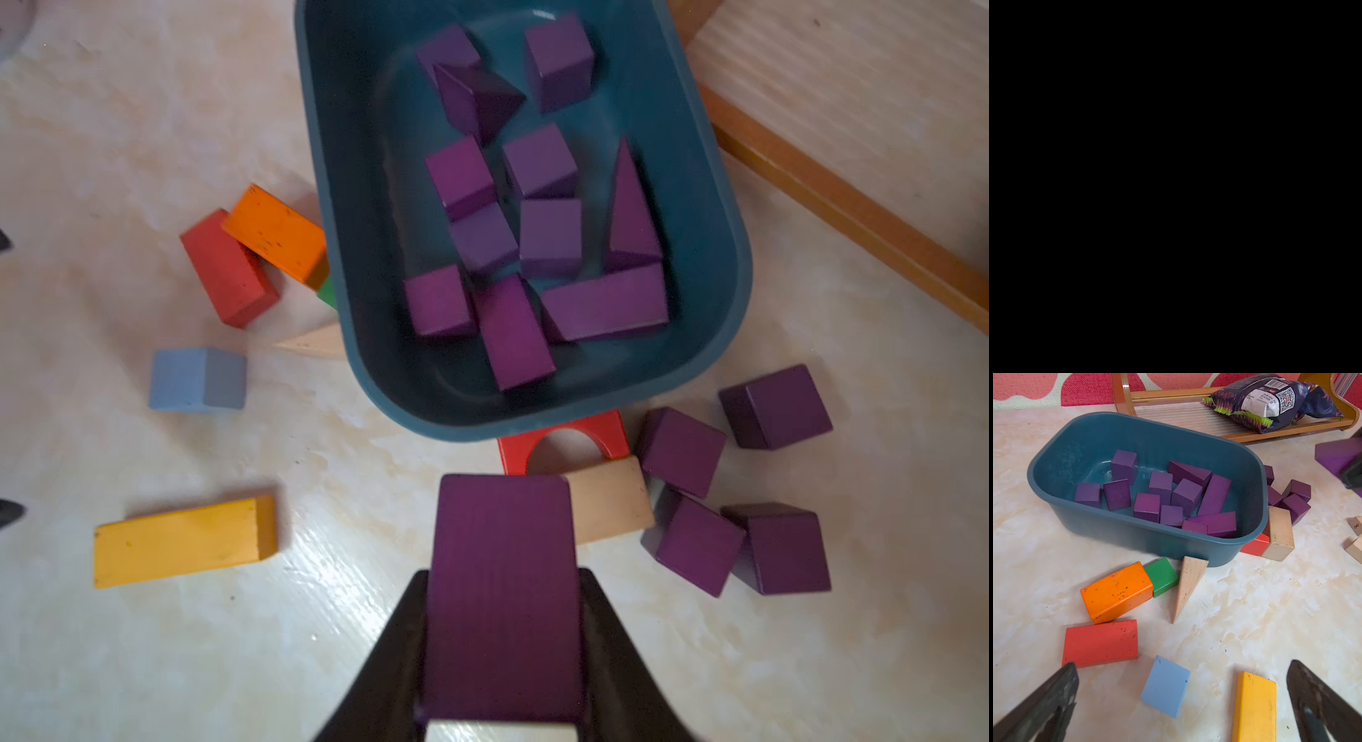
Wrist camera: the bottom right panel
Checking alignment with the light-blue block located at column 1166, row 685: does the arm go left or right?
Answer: Left
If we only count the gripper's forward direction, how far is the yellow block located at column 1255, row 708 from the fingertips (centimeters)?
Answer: 3.2 cm
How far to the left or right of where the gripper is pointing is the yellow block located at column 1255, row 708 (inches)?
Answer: Right: 2.4 in
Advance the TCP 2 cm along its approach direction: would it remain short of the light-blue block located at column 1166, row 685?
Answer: Yes
